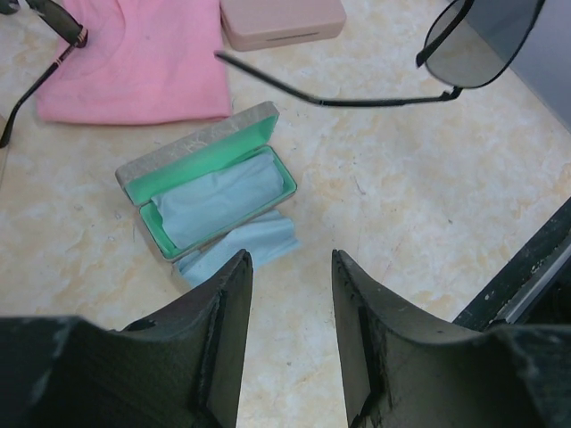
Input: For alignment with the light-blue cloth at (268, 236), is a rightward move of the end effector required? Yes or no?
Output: No.
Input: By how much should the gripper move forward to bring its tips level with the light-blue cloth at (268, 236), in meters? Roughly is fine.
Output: 0.14 meters.
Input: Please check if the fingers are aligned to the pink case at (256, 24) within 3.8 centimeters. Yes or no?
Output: No.
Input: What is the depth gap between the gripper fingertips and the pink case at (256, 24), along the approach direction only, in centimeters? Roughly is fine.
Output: 38 centimeters.
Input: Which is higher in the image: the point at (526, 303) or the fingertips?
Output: The fingertips.
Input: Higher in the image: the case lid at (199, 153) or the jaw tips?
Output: The case lid at (199, 153).
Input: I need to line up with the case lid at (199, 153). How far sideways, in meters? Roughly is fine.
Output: 0.09 meters to the left.
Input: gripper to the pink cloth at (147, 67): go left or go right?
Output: Left.
